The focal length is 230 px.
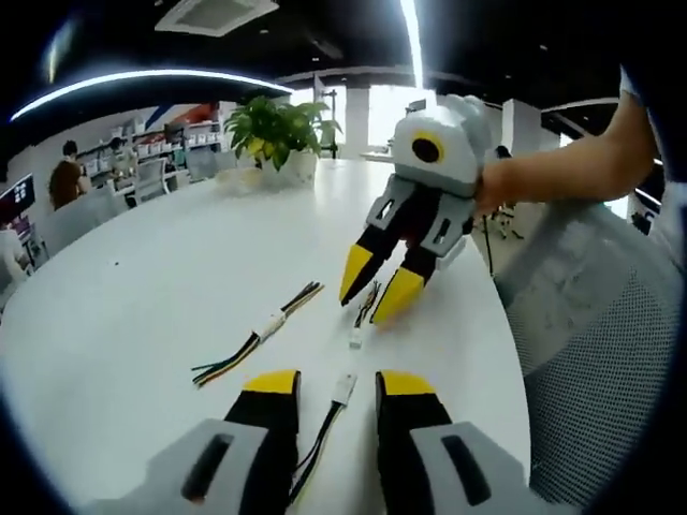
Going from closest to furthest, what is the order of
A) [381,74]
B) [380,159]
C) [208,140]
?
1. [380,159]
2. [381,74]
3. [208,140]

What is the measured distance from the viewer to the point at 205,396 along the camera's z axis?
12.2 cm

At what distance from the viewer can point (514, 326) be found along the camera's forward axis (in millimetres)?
211

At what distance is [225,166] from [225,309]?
57.12 inches

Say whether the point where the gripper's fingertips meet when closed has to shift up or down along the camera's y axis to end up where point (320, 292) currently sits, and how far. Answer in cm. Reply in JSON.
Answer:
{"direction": "up", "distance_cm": 2.4}

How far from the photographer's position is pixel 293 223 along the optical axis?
40.9 centimetres

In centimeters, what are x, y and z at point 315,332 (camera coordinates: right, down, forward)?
(-2.2, 5.5, 18.9)

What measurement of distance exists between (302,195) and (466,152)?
0.52 meters

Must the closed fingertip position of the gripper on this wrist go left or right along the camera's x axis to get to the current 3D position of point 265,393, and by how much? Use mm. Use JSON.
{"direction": "left", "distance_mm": 30}

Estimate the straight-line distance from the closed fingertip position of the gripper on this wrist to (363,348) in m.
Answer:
0.06

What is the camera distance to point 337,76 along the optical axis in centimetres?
421.1

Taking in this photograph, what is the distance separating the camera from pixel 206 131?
4.42 metres

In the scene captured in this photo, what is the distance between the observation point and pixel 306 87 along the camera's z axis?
457.5 cm

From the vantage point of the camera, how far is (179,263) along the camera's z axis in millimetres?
277

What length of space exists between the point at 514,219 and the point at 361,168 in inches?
142.68

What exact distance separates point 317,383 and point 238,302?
0.12m

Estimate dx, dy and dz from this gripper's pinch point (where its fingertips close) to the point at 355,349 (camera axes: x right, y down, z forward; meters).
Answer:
(0.015, 0.015, 0.050)

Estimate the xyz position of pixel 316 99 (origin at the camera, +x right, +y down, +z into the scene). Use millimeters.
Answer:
(-220, -1528, 1633)

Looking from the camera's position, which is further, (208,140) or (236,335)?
(208,140)

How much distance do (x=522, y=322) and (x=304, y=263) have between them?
0.29m

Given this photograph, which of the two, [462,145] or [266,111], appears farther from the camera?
[266,111]

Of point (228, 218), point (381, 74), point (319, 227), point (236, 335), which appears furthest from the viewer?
point (381, 74)

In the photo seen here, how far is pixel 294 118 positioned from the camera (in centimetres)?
56.4

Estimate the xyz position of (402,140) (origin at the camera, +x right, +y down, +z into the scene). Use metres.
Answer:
(0.049, -0.102, 0.157)

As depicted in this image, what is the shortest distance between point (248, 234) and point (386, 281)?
0.815 ft

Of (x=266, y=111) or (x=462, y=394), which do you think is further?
(x=266, y=111)

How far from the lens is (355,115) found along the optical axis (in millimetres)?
4630
